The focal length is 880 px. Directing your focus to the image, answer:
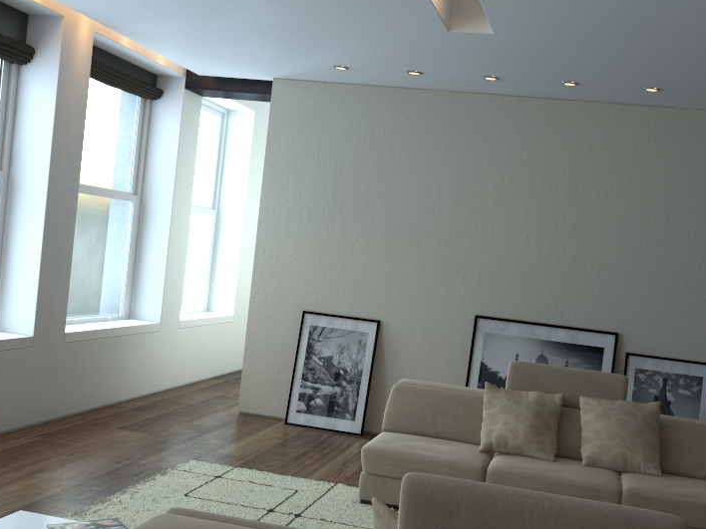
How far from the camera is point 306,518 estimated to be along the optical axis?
4.99 meters

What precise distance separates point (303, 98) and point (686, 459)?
4.41 metres

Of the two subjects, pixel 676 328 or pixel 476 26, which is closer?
pixel 476 26

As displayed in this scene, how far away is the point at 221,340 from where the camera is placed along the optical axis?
9928mm

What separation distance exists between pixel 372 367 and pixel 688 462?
9.59 feet

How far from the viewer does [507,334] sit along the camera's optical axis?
7306mm

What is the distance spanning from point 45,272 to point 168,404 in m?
1.90

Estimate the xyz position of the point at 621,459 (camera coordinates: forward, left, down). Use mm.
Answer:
(5336, -1656, 1205)

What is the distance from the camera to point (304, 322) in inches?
306

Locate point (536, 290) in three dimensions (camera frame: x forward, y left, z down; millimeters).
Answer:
(7283, -1531, 215)

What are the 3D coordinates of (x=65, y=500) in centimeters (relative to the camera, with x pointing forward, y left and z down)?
(496, 159, 131)

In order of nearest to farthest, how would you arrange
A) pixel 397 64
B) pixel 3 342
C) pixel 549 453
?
pixel 549 453 < pixel 3 342 < pixel 397 64

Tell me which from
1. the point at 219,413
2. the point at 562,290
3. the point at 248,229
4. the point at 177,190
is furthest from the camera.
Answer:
the point at 248,229

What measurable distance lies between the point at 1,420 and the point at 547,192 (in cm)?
452

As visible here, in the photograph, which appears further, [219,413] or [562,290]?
[219,413]

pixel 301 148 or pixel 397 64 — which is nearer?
pixel 397 64

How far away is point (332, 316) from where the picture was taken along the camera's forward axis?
772 centimetres

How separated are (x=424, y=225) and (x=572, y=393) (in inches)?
91.0

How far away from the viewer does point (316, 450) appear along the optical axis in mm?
6774

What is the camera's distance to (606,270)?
7.14 m

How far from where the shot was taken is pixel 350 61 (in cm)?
683

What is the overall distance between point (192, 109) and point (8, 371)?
335cm

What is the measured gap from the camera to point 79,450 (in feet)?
19.9
